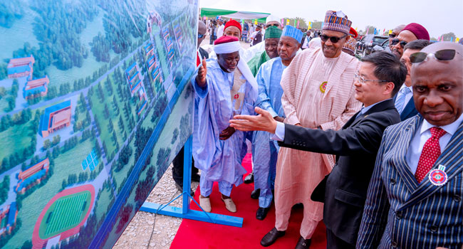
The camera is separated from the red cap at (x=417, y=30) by 2.433 metres.
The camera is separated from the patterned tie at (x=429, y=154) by 1.200 metres.
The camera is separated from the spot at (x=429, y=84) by 1.158 metres.
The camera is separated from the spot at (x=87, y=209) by 1.130 metres.
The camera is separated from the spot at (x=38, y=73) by 0.938 metres.
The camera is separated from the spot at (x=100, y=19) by 1.123 metres.
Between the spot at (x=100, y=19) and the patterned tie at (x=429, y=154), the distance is 1.195 metres.
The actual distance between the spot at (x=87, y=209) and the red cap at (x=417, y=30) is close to 2.392 metres.
